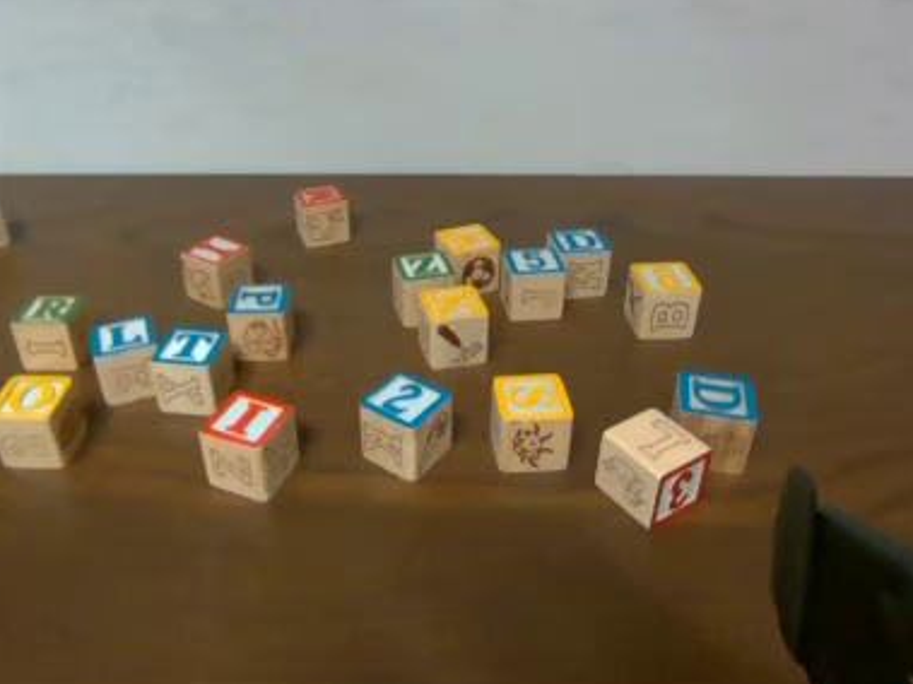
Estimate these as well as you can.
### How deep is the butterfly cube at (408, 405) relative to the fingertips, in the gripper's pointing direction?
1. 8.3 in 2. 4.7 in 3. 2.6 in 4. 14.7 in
1

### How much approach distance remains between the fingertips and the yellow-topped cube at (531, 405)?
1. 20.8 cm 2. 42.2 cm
1

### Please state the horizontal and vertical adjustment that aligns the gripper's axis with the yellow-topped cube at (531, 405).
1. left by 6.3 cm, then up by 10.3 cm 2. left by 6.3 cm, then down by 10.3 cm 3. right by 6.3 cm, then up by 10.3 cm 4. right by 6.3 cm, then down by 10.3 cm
4

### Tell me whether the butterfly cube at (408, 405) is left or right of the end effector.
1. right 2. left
1

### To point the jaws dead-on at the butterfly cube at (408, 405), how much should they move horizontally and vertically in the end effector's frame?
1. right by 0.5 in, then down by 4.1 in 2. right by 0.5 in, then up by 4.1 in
1

